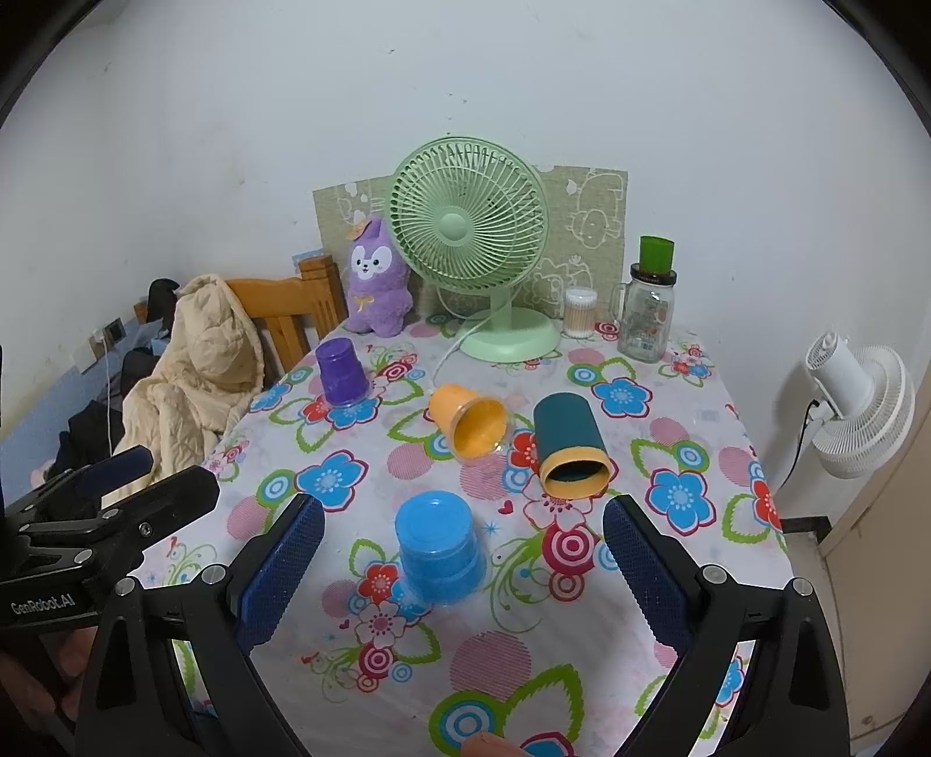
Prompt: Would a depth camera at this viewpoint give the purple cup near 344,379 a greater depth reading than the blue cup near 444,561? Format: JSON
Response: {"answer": "yes"}

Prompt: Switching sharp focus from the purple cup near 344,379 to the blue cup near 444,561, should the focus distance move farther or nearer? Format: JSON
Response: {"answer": "nearer"}

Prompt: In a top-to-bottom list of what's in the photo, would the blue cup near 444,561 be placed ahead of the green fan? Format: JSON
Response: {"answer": "no"}

